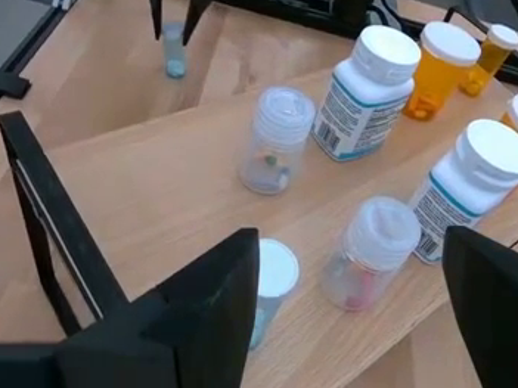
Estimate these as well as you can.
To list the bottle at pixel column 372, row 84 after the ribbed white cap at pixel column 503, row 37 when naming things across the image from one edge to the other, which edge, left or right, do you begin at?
right
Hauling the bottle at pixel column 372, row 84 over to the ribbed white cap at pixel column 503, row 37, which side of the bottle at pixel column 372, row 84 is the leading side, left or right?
right
